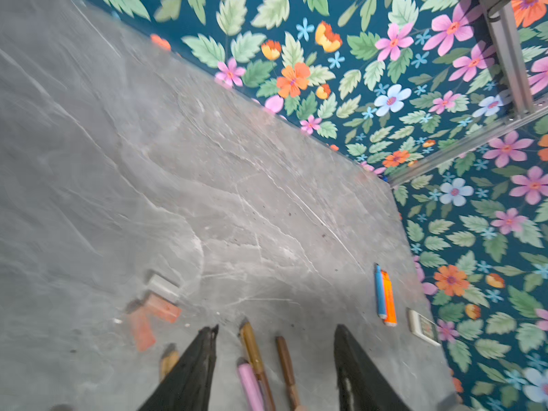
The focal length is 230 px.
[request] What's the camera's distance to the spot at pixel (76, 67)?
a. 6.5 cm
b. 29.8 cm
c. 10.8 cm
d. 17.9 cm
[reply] b
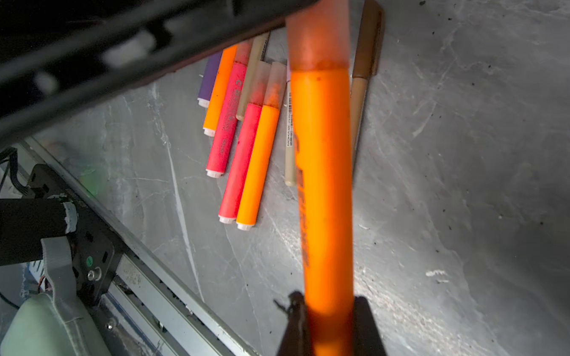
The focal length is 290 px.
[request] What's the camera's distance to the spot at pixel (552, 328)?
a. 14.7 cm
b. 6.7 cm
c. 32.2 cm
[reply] a
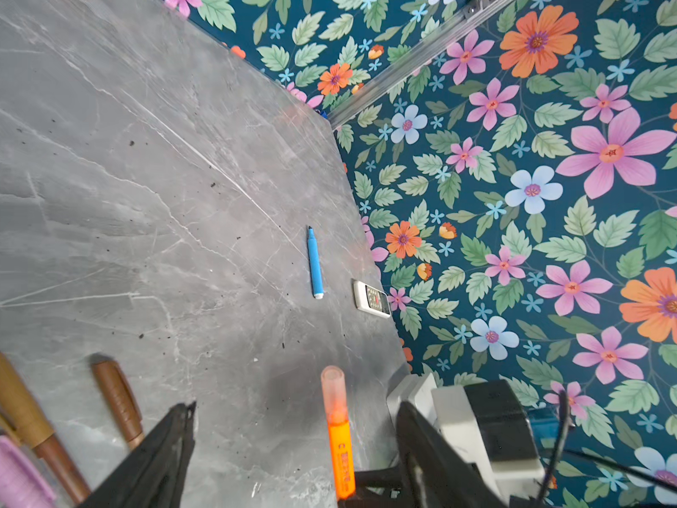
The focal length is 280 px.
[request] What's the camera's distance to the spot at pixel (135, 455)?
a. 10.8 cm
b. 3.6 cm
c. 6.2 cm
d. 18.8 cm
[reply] c
